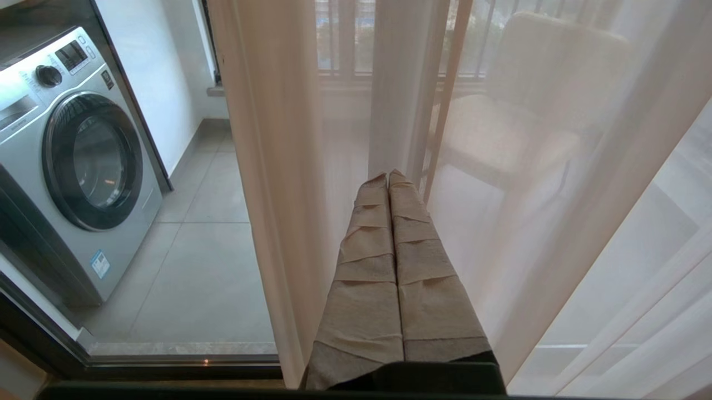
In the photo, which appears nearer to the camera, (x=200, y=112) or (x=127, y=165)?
(x=127, y=165)

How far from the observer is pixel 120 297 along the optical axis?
1.327m

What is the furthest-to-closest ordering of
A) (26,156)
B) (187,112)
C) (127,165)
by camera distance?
(187,112)
(127,165)
(26,156)

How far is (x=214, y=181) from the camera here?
1.789 metres

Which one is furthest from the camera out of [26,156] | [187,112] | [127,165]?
[187,112]

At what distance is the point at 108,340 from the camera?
3.985ft

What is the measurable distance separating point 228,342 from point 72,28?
1.164 m

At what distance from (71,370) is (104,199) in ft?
1.784

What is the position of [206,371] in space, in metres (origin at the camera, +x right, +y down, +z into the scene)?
(-0.490, 0.533, 1.119)

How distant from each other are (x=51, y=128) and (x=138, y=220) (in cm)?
51.9

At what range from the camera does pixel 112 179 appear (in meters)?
1.279

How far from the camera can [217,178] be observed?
180.9 centimetres

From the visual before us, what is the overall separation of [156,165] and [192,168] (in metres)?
0.266

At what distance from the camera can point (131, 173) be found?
1.365m

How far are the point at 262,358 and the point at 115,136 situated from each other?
3.153ft

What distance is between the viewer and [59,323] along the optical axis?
40.83 inches

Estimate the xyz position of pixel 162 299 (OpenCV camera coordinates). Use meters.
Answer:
(-0.751, 0.361, 1.330)

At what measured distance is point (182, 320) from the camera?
1.277 metres

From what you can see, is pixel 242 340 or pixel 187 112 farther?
pixel 187 112

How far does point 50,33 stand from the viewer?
3.537 feet

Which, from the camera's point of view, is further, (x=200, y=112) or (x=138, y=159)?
(x=200, y=112)

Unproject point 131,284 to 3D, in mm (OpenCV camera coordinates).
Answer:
(-894, 314, 1370)

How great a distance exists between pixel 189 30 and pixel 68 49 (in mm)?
803
